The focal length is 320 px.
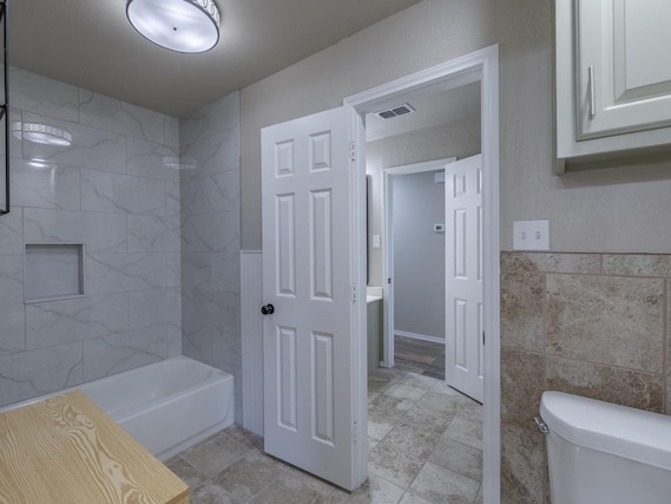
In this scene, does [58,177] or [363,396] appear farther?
[58,177]

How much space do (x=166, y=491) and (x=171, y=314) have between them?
2371 millimetres

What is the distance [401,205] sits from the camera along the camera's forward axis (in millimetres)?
4565

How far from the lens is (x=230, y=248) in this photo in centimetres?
233

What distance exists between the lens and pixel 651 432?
0.90 m

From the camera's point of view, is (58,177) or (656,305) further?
(58,177)

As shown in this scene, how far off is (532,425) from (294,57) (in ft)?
7.03

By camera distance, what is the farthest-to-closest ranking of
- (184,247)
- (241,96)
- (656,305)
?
(184,247) → (241,96) → (656,305)

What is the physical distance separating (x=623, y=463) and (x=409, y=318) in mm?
3669

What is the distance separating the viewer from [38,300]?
6.58 feet

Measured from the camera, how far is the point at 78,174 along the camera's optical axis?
7.13 feet

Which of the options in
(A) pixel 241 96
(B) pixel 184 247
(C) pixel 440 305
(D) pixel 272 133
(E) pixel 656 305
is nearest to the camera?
(E) pixel 656 305

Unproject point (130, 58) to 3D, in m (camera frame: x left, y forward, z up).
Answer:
(1.21, 1.84, 1.14)

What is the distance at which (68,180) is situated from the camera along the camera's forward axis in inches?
83.9

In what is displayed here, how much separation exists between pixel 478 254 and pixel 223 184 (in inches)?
81.8

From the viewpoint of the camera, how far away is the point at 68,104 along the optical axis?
211 centimetres

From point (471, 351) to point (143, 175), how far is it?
3.04m

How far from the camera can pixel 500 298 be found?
1.31m

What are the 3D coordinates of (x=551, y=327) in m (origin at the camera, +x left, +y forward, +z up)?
(-0.78, 1.22, -0.28)

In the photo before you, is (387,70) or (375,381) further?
(375,381)

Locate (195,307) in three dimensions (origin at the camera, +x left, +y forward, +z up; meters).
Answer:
(1.17, 2.62, -0.46)

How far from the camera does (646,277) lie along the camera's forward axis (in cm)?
108

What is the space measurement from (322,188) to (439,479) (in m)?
1.71
